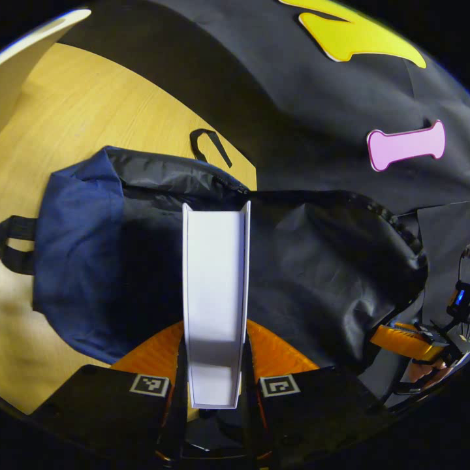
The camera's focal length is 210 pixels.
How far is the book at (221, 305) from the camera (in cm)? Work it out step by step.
Actual span ≈ 3.7 cm
Endpoints: (183, 305), (247, 305)
Apparent span = 247 - 183 = 64 px
Distance from the camera = focal length × actual span / apparent span = 210 × 3.7 / 64 = 12.1 cm
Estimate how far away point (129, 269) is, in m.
0.232
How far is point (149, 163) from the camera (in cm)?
23.7
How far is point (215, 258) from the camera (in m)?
0.115
